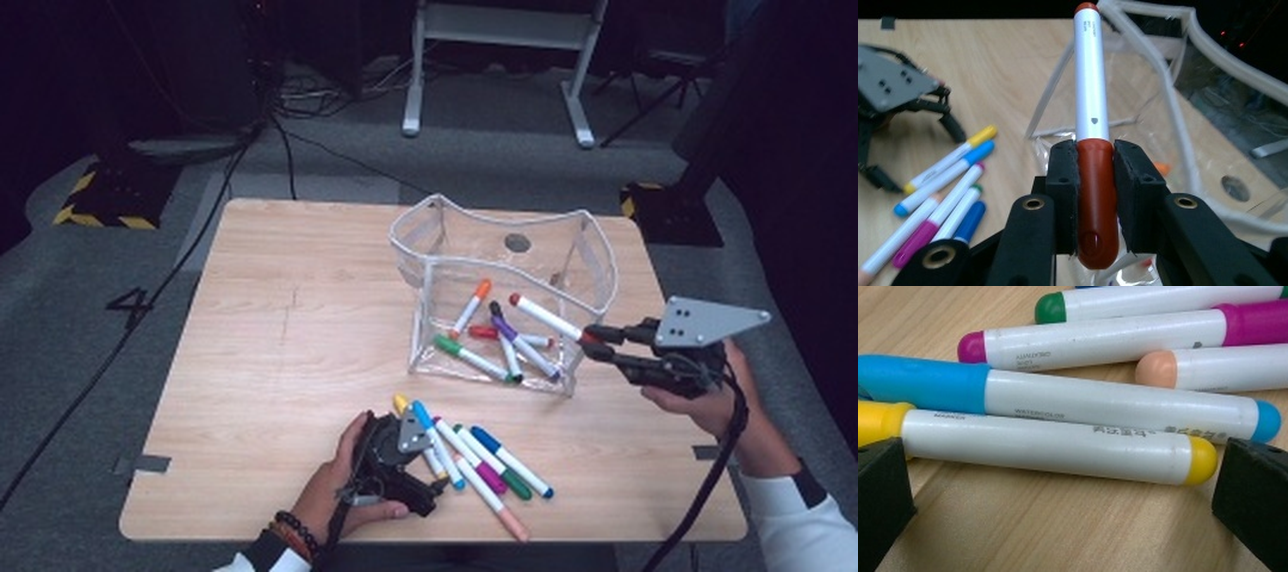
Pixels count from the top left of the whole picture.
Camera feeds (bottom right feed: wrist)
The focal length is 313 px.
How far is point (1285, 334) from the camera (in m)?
0.106
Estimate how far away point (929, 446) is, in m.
0.088
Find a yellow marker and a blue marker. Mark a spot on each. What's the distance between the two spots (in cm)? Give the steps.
Yellow marker: pixel (986, 440), depth ≈ 8.7 cm
Blue marker: pixel (1058, 400), depth ≈ 9.3 cm
Difference in the image plane ≈ 2.4 cm
Depth difference = 9.3 - 8.7 = 0.6 cm
Total distance = sqrt(difference in the image plane^2 + depth difference^2) = sqrt(2.4^2 + 0.6^2) = 2.5 cm
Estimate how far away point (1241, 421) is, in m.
0.091
